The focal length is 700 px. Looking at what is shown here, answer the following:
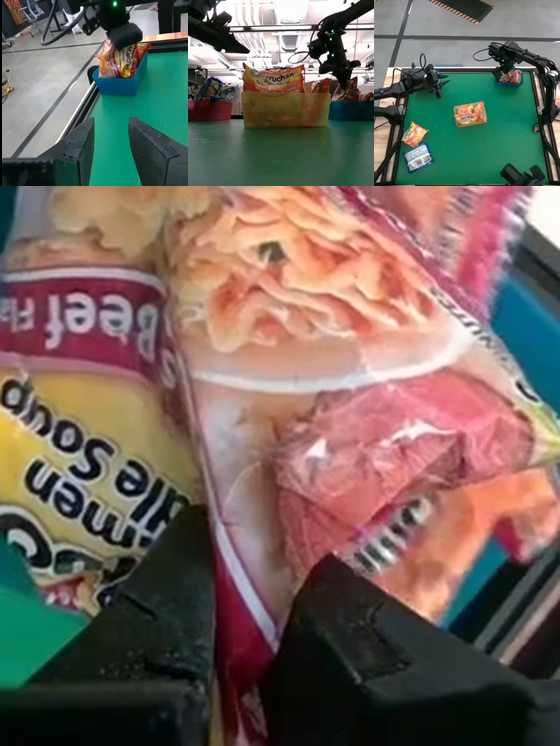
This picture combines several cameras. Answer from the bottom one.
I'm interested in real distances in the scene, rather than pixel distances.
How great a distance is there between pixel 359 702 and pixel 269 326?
50mm

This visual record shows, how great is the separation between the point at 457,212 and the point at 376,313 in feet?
0.142

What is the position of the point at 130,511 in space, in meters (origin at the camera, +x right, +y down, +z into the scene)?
(-0.025, 0.007, 0.114)

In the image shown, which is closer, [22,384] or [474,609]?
[22,384]

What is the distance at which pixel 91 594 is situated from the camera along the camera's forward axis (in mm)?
119

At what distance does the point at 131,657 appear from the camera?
6.2 cm

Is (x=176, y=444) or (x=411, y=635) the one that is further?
(x=176, y=444)

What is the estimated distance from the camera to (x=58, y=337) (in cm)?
11.2

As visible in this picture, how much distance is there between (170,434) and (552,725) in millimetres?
80

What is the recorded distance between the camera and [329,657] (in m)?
0.065

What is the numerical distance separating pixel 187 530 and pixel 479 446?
0.040m

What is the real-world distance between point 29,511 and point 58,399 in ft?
0.067

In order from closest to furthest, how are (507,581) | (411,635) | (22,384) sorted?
1. (411,635)
2. (22,384)
3. (507,581)

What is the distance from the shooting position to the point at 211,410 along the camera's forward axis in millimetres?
89

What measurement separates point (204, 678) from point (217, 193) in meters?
0.067

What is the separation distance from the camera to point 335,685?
0.064 metres

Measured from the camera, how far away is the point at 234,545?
0.087 meters

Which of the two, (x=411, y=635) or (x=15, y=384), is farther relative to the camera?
(x=15, y=384)

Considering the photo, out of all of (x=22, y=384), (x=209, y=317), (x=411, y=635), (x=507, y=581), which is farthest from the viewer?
(x=507, y=581)

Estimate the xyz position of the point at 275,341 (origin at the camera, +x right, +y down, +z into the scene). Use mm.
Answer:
(-1, -16, 90)

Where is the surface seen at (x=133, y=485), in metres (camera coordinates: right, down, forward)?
(-0.024, 0.003, 0.113)

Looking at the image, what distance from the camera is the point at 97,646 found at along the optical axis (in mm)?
64

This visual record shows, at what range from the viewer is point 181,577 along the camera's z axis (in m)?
0.079
